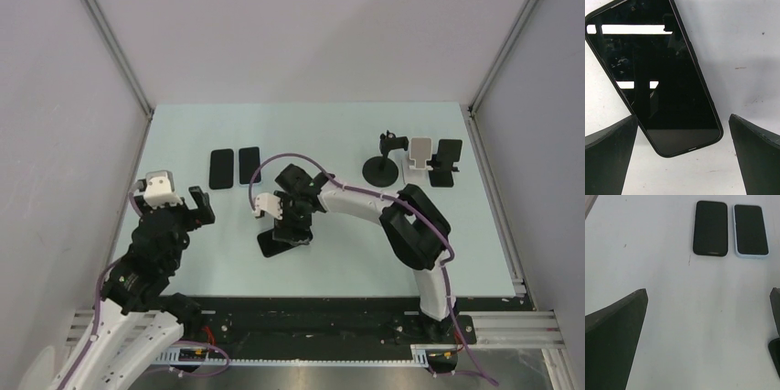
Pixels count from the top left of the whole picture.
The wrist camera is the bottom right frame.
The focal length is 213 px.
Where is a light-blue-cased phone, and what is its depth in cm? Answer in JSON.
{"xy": [751, 230], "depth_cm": 48.4}
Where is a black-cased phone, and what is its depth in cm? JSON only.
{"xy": [710, 227], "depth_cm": 47.6}
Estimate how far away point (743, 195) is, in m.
0.550
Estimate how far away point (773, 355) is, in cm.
36.4
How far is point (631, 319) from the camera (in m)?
0.119
